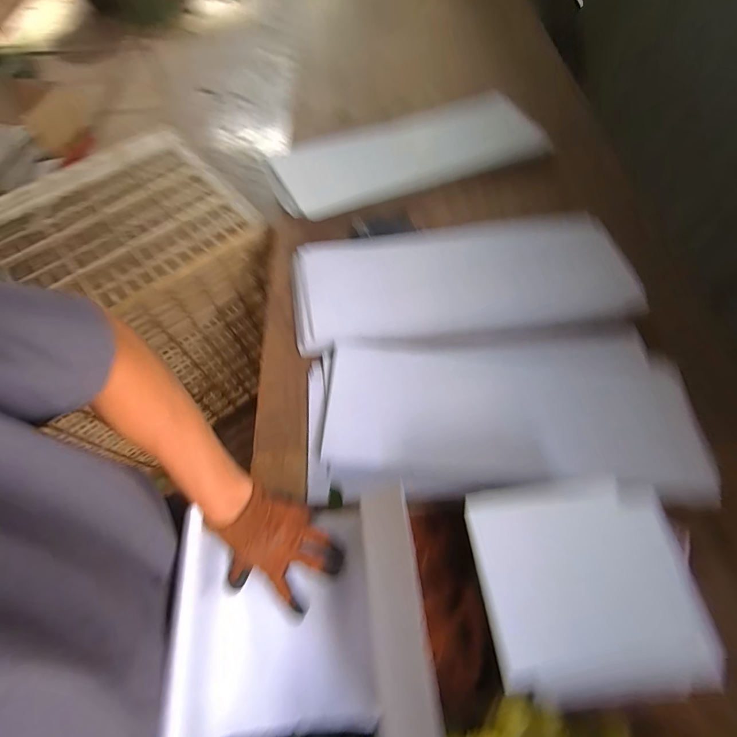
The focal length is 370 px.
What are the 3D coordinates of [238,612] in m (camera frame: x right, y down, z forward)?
(-0.155, 0.292, 0.441)

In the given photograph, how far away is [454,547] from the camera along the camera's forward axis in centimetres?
46.3

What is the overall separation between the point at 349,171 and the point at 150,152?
1.927 feet

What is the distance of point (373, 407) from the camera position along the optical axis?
2.048 ft

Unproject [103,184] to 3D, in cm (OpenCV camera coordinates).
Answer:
(-72.6, -50.3, 100.9)

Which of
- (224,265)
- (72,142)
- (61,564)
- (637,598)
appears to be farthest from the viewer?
(72,142)

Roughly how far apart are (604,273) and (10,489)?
0.887 meters

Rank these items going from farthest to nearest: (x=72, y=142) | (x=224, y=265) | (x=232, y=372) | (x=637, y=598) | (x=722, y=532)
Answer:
1. (x=72, y=142)
2. (x=232, y=372)
3. (x=224, y=265)
4. (x=722, y=532)
5. (x=637, y=598)

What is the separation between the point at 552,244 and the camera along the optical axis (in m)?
0.735

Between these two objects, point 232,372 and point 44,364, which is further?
point 232,372

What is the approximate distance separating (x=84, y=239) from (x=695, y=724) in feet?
4.496

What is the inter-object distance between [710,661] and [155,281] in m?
1.053

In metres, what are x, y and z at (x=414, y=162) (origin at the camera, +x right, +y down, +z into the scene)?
(0.115, -0.513, 0.918)

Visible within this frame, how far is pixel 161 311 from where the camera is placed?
2.933 ft

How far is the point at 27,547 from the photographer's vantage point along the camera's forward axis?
214 millimetres

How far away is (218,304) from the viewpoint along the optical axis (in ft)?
3.214

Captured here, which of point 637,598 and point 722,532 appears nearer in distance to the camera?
point 637,598

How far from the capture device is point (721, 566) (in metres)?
0.490

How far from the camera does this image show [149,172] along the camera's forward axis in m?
1.025

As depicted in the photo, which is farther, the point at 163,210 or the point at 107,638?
the point at 163,210

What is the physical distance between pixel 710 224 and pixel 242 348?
129.4 centimetres

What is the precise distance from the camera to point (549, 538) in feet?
1.376

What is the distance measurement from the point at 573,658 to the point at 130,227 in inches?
46.49
